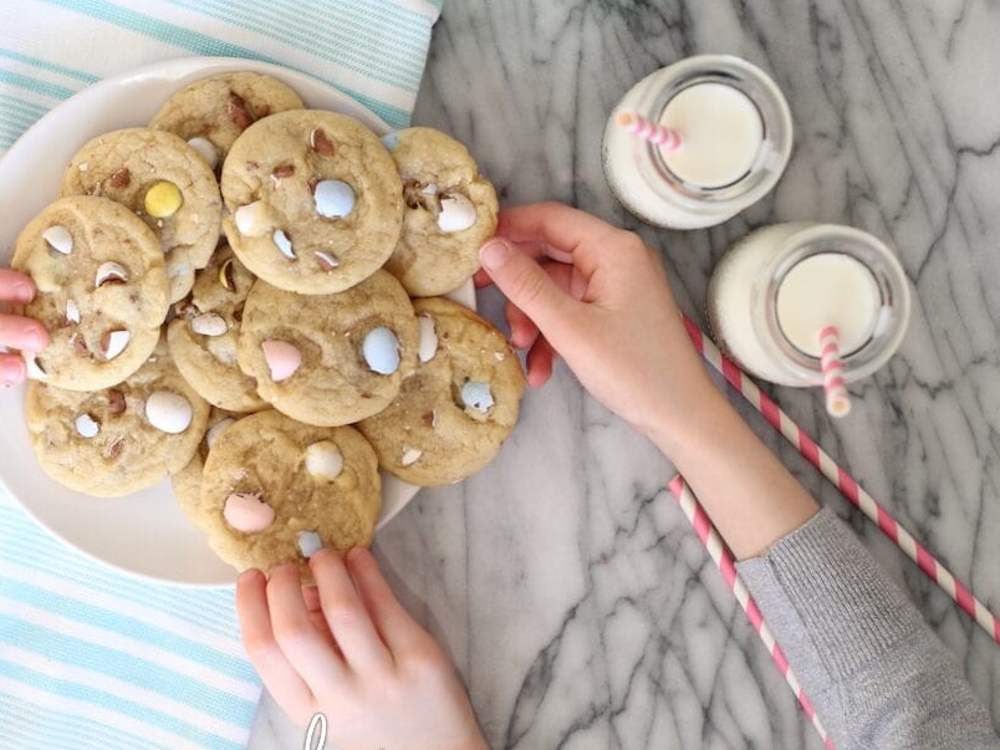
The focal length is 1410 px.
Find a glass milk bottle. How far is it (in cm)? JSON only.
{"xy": [809, 300], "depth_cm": 53.5}
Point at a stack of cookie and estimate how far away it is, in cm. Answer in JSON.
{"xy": [265, 320], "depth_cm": 53.4}
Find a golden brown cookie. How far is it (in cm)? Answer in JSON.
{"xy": [91, 291], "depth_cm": 52.8}
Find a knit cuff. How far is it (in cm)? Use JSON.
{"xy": [830, 597], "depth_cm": 56.6}
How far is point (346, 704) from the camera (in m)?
0.561
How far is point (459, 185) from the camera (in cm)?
55.0
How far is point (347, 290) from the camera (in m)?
0.541
